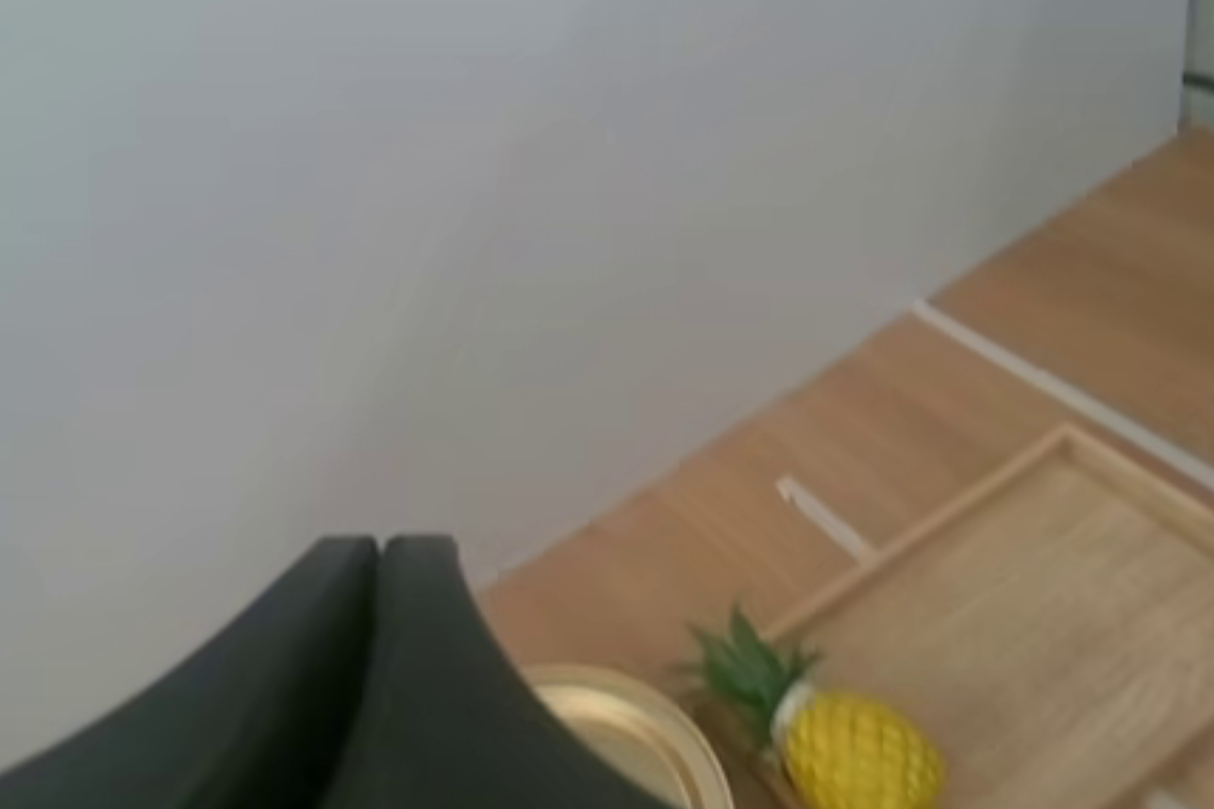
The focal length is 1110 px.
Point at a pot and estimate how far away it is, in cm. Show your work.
Position in the image: (666, 734)
Endpoints: (558, 666), (734, 807)
Size in the image = sqrt((734 - 558)^2 + (807 - 666)^2) = 226 px
Real size ≈ 10.5 cm
Distance = focal length * real size / size in the image = 1110 * 10.5 / 226 = 51.6 cm
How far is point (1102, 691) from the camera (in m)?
0.51
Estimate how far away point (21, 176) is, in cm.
42.9
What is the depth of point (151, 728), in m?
0.08
